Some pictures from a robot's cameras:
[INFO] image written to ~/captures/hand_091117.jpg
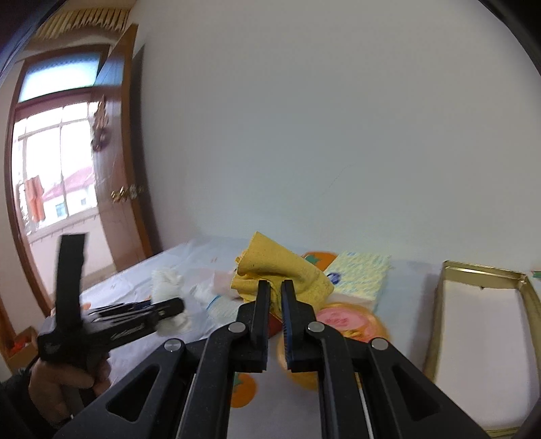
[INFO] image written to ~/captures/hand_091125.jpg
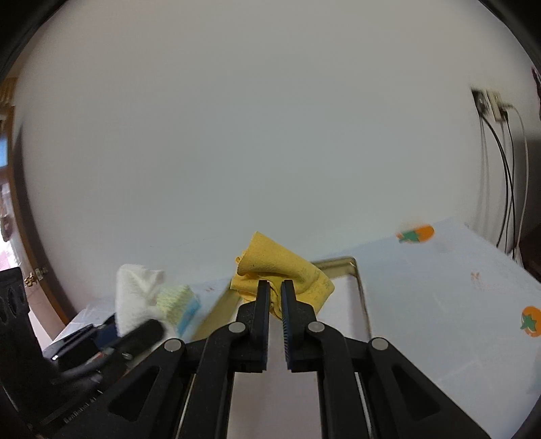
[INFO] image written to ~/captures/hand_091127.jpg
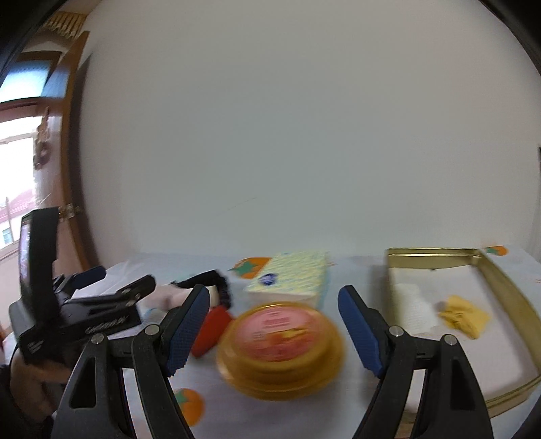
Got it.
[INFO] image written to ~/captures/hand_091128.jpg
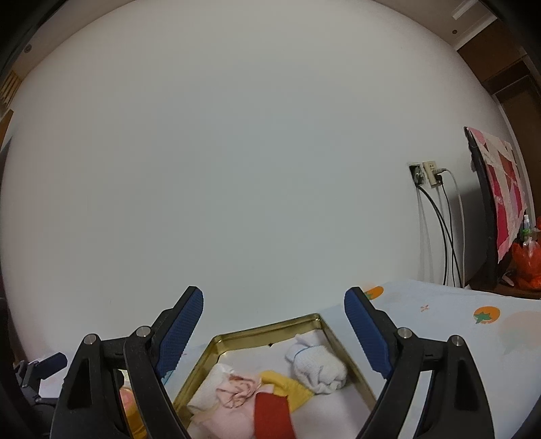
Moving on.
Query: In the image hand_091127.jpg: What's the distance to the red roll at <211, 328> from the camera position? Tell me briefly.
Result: Close to 226 mm.
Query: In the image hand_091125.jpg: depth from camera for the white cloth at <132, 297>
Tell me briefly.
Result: I'd estimate 131 mm.
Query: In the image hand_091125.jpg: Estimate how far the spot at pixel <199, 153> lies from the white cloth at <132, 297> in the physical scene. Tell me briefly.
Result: I'd say 279 mm.
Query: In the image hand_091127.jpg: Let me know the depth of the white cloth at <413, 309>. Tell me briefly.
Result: Roughly 173 mm from the viewpoint.
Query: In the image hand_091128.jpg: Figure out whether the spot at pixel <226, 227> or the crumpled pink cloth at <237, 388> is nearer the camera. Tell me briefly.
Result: Should be the crumpled pink cloth at <237, 388>.
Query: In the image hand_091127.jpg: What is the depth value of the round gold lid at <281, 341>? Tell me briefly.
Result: 149 mm.
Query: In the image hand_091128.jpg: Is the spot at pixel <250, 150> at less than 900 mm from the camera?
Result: yes
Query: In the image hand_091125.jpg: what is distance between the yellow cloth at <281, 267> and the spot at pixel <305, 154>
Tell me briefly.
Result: 257 mm
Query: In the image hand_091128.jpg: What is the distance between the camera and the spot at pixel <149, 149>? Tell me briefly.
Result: It's about 383 mm away.
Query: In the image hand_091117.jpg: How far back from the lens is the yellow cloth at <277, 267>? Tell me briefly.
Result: 119 mm from the camera.
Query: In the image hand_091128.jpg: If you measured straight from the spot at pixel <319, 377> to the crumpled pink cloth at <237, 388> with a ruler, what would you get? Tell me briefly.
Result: They're about 90 mm apart.
